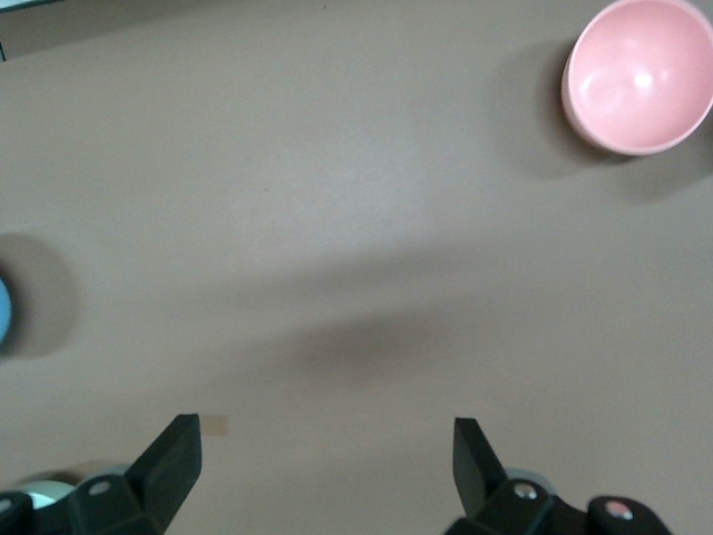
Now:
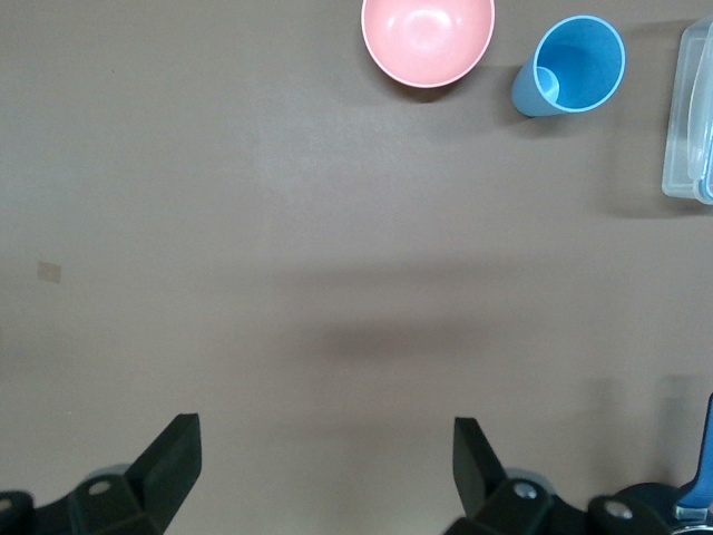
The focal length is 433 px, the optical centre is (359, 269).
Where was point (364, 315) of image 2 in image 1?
[584, 410]
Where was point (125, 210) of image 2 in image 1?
[296, 340]
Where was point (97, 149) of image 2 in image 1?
[257, 278]
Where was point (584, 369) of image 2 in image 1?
out of view
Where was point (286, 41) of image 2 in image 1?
[459, 125]
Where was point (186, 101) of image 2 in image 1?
[354, 208]
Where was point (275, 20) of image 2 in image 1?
[444, 104]
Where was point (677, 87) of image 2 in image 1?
out of view
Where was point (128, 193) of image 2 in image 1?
[298, 320]
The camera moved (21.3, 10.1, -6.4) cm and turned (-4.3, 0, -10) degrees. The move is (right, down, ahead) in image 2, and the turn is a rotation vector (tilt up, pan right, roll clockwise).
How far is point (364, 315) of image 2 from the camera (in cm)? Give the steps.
In image 1: (584, 410)
Lens distortion: small
Without the rotation = (584, 410) rotated by (4.3, 0, 10) degrees = (554, 411)
Disparity in x = 554 - 364 = 190 px
Pixels from centre = 554 - 359 = 195 px
Depth = (focal length * move right - pixels from centre * move ahead) / disparity = (433 * 21.3 - 195 * (-6.4)) / 190 = (9222.9 - (-1248)) / 190 = 10470.9 / 190 = 55.1 cm
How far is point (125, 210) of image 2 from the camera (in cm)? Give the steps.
In image 1: (296, 340)
Lens distortion: small
Without the rotation = (296, 340) rotated by (4.3, 0, 10) degrees = (288, 295)
Disparity in x = 288 - 125 = 163 px
Pixels from centre = 288 - 359 = -71 px
Depth = (focal length * move right - pixels from centre * move ahead) / disparity = (433 * 21.3 - (-71) * (-6.4)) / 163 = (9222.9 - 454.4) / 163 = 8768.5 / 163 = 53.8 cm
